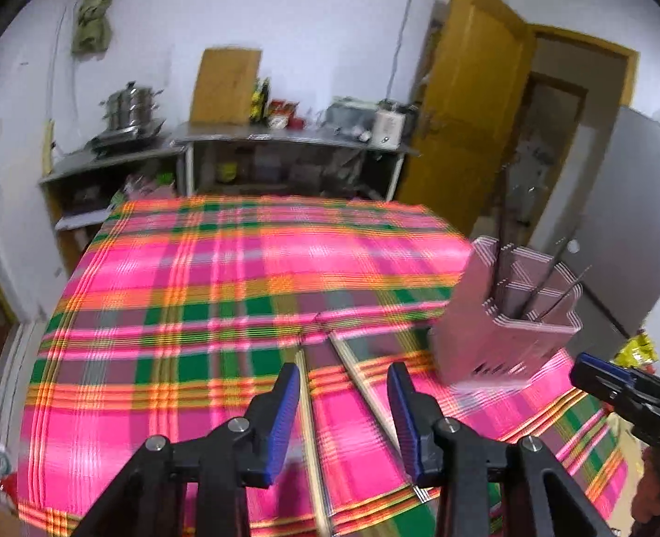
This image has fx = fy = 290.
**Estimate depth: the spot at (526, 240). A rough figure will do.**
The range from the camera to the spot at (526, 240) is 102in.

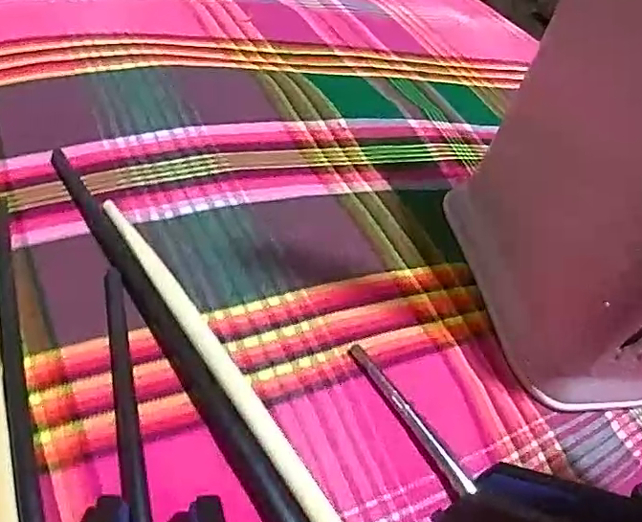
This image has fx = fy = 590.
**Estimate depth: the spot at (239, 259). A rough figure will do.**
The range from the camera to the spot at (239, 259) is 7in.

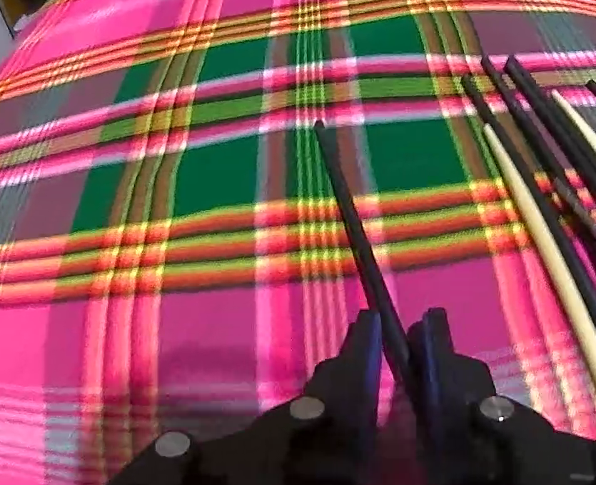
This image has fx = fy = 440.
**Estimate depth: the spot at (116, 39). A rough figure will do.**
The range from the camera to the spot at (116, 39) is 10in.

